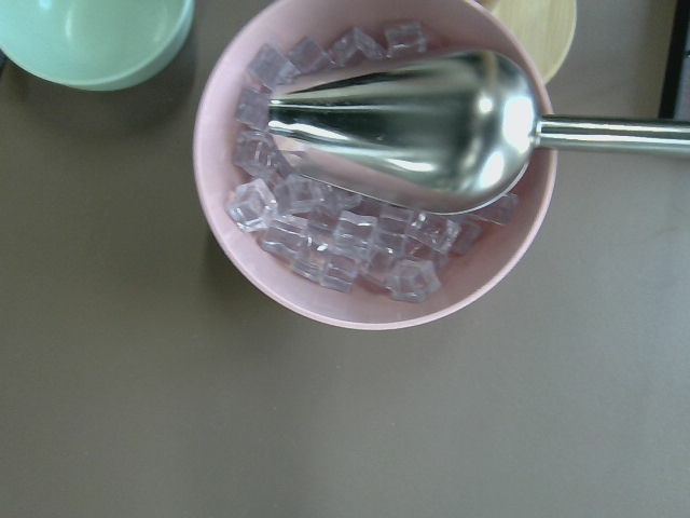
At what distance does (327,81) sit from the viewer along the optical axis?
286 mm

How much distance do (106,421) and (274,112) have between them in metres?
0.256

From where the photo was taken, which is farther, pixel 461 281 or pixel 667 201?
pixel 667 201

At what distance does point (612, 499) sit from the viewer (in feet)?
1.215

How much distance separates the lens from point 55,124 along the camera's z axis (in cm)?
37.3

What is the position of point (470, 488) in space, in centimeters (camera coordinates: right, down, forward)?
(9.2, 17.1, 36.8)

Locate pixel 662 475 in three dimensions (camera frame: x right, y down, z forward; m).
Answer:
(0.237, 0.164, 0.372)

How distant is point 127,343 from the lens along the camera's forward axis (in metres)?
0.368

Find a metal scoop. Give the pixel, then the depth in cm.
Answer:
[410, 128], 26.8 cm

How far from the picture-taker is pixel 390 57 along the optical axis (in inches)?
12.02

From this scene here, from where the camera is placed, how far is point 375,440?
0.368 metres

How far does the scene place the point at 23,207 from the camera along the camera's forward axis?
1.215 ft

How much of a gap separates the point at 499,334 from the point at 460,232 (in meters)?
0.099

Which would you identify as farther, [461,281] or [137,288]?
[137,288]

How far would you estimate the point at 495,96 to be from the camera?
0.866 feet

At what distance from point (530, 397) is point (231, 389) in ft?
0.732

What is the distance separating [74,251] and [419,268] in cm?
25.4

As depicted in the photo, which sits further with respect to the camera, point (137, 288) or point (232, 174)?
point (137, 288)
